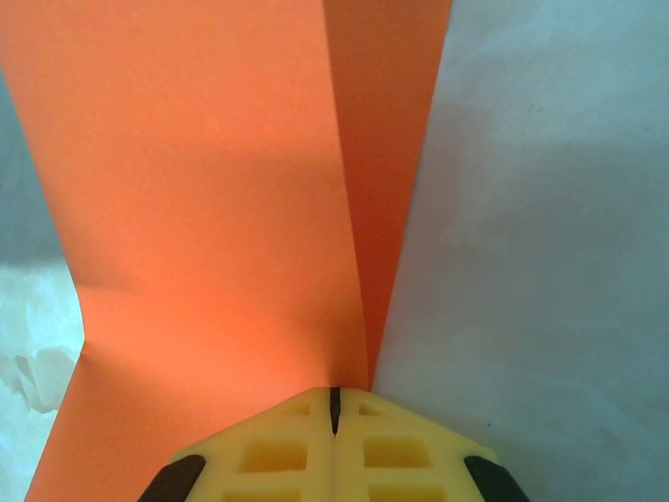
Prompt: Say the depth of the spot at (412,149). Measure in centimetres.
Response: 8.1

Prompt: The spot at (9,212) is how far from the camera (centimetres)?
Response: 15.2

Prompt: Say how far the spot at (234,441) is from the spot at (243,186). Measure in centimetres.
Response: 5.5

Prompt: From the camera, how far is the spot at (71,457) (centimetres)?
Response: 13.4

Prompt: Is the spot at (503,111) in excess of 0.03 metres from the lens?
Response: yes

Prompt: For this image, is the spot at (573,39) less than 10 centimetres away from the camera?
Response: yes

